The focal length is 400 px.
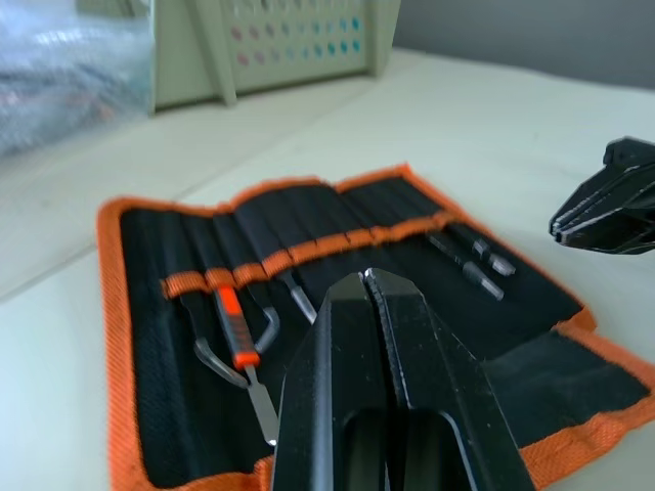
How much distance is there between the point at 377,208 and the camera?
0.845 ft

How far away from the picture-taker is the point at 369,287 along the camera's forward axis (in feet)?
0.270

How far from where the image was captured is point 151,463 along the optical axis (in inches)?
4.69

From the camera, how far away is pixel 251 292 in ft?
0.620

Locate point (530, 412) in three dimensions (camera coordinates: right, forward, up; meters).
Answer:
(0.074, 0.145, -0.061)

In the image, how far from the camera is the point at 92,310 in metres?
0.180

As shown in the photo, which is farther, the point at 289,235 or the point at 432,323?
the point at 289,235

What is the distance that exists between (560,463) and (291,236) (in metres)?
0.153

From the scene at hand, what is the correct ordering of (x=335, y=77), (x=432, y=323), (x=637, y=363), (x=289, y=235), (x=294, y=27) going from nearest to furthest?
1. (x=432, y=323)
2. (x=637, y=363)
3. (x=289, y=235)
4. (x=294, y=27)
5. (x=335, y=77)

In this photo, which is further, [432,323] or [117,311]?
[117,311]

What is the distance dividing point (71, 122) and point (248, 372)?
24.8cm

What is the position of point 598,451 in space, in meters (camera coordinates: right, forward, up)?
(0.090, 0.133, -0.069)

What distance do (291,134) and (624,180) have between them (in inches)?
10.57

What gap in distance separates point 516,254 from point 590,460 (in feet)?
0.382

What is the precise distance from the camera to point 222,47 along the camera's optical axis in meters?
0.341

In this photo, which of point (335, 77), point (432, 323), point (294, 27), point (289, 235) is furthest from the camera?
point (335, 77)

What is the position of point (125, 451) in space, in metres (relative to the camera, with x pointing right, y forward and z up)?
(-0.062, 0.121, -0.063)

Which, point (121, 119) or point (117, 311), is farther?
point (121, 119)

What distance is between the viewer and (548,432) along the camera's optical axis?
0.137 meters

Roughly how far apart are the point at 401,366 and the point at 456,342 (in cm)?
1.3

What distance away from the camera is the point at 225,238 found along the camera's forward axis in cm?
21.9

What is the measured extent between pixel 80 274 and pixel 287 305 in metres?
0.106

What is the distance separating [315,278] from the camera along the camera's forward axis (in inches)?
7.85
